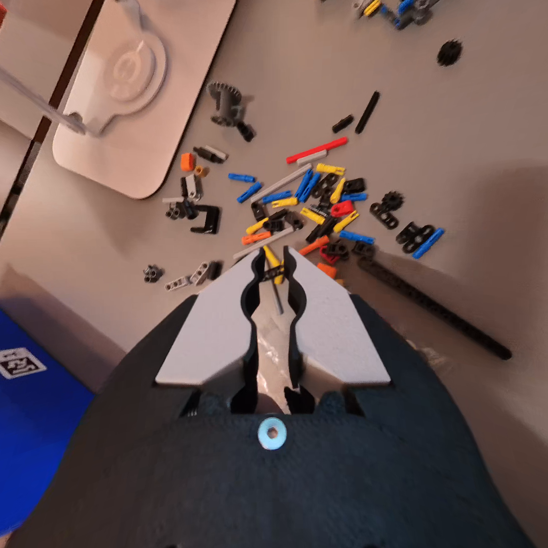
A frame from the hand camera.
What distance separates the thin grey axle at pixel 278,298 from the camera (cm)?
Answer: Roughly 19 cm.
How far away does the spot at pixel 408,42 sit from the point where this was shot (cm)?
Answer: Roughly 17 cm.
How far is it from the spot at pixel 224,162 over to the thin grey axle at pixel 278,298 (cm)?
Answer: Roughly 13 cm.
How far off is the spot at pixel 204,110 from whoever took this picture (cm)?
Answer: Roughly 22 cm.
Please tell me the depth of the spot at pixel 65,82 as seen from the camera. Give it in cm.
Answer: Roughly 27 cm.
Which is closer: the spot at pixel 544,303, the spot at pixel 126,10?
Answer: The spot at pixel 544,303.
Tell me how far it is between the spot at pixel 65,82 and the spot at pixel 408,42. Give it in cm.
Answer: Roughly 37 cm.
